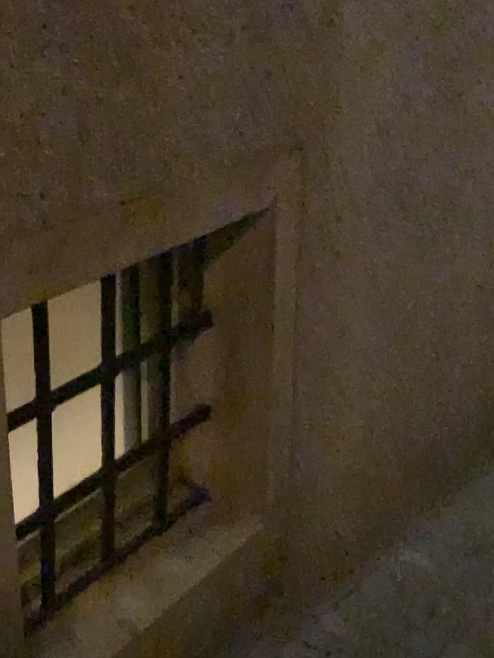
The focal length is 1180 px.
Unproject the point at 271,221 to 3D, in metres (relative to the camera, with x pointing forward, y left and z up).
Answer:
(2.33, -0.05, 0.21)

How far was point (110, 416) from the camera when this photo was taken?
7.07ft

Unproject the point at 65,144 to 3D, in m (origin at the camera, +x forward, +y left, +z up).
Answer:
(1.69, 0.26, 0.26)

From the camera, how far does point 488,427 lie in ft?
13.5

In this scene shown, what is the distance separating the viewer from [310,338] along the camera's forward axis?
2.58m

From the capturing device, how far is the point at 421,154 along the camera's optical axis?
2.99 m

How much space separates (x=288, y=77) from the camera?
2267 mm

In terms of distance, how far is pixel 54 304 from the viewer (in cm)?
198

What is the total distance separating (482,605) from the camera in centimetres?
306

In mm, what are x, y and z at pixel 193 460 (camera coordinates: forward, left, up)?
(2515, 114, -281)

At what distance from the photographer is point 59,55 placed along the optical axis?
1649 mm

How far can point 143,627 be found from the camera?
216cm
